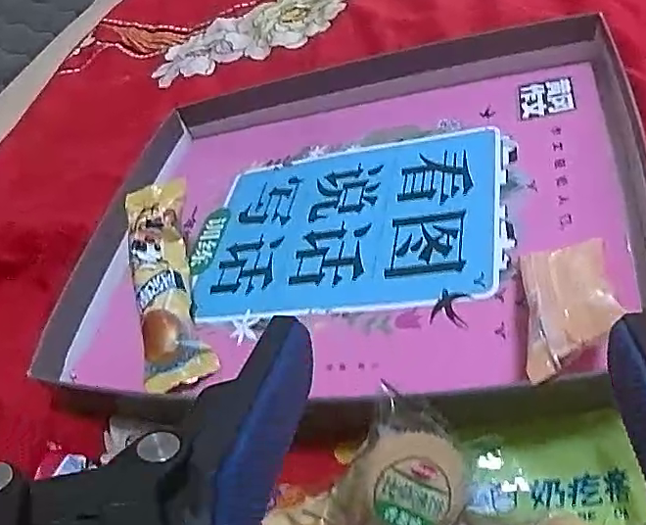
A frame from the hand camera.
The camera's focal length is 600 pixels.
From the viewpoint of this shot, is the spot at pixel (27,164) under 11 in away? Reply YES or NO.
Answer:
NO
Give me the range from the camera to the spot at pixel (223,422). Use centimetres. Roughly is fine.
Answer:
Approximately 9 cm.
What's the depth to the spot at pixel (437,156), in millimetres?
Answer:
It's 312 mm away.
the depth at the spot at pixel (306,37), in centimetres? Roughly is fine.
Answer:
Its depth is about 46 cm.
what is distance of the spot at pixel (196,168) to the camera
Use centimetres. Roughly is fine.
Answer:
It's about 40 cm away.
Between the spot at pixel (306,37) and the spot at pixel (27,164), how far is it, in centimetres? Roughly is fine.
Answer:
Straight line: 29 cm.
